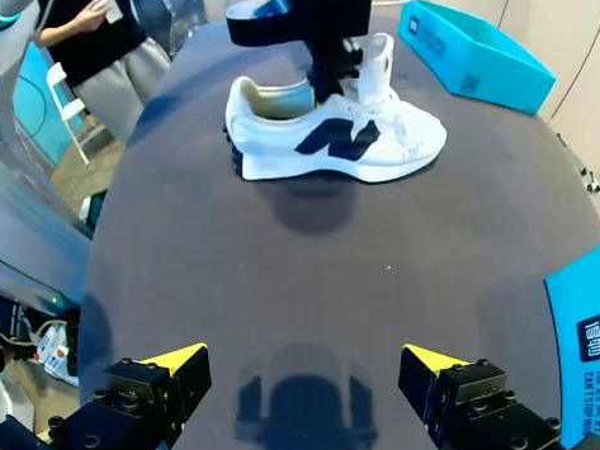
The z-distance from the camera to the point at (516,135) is 40.4 cm.
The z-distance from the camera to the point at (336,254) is 28.6 cm.
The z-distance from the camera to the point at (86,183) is 142.4 cm.
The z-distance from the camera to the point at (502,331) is 22.9 cm.
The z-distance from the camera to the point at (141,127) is 42.7 cm.
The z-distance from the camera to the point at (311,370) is 22.8 cm.
